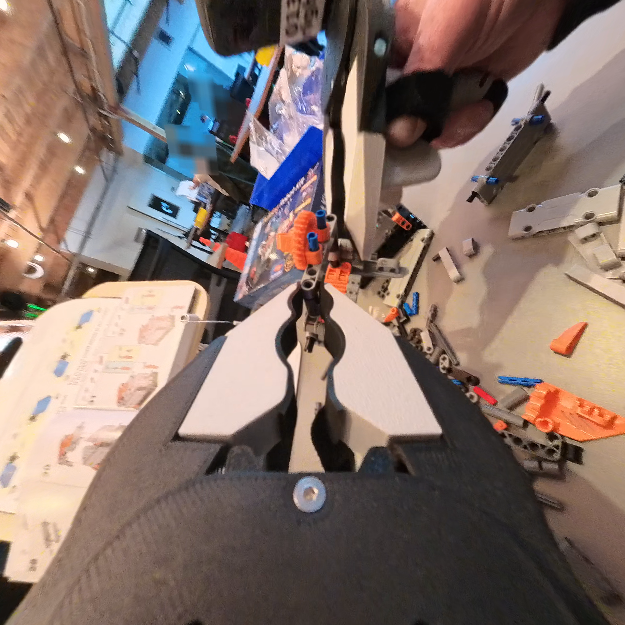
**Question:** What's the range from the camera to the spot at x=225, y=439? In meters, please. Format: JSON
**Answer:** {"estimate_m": 0.062}

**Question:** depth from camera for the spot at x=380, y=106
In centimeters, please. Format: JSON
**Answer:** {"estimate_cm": 13.4}

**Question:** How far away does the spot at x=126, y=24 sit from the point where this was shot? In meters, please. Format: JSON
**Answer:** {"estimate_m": 4.917}

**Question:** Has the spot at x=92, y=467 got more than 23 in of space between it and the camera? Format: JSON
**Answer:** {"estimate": false}

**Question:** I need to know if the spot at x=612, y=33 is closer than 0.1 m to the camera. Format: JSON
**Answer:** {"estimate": false}

